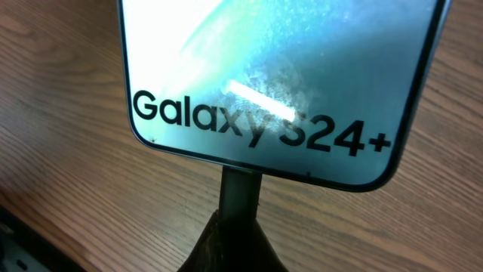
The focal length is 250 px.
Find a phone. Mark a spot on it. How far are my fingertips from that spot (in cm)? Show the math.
Where the fingertips would meet: pixel (238, 224), depth ~ 9.5 cm
Phone: pixel (275, 83), depth ~ 6.0 cm
Ahead = object depth - fingertip depth = 6.0 - 9.5 = -3.5 cm
Right of the fingertips ~ 0.9 cm
Down from the fingertips ~ -4.7 cm
Distance = sqrt(ahead**2 + right**2 + down**2) = sqrt((-3.5)**2 + 0.9**2 + (-4.7)**2) = 5.9 cm
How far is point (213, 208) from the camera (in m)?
0.244
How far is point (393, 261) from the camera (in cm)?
21.2
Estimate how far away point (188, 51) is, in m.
0.063
